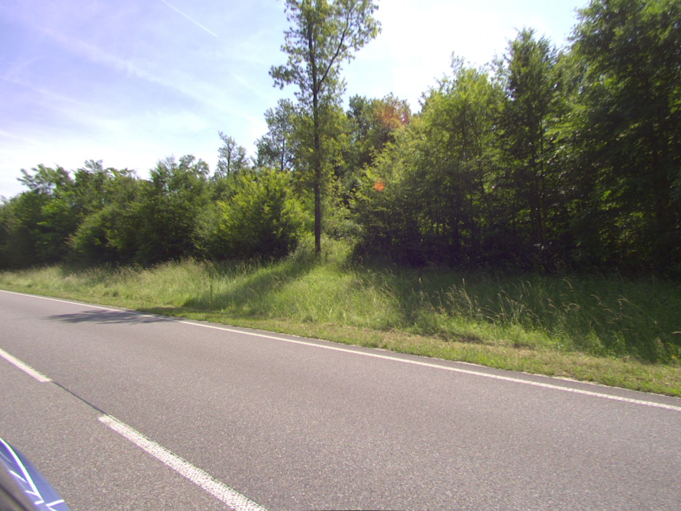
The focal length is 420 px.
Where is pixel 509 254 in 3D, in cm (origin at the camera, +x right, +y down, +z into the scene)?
(556, -4, 1371)

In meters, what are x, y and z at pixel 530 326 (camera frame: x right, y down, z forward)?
(3.98, 1.45, 8.74)

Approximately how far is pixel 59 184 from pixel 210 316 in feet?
162

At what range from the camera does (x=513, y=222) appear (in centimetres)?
1325

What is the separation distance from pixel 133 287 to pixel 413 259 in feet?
50.6

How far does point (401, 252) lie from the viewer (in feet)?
55.5

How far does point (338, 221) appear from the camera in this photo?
72.5 ft

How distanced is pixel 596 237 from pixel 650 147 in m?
2.32

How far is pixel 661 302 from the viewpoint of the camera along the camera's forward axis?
8.62 m

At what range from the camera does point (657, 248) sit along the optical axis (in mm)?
9854

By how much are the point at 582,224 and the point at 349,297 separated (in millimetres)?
7556

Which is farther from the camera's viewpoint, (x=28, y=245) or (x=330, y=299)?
(x=28, y=245)

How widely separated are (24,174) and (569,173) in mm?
58206

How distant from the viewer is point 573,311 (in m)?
9.07

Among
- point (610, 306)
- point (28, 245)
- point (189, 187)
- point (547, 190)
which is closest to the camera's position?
point (610, 306)

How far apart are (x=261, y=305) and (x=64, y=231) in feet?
137

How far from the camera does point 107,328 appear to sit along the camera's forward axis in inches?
413

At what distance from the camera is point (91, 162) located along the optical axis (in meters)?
47.6

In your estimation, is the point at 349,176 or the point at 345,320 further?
the point at 349,176

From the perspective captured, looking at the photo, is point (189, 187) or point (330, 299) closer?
point (330, 299)

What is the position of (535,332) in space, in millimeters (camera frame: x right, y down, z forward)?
(4001, 1536, 8561)

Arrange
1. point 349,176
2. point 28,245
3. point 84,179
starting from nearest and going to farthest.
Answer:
point 349,176
point 84,179
point 28,245

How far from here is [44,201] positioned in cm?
5145
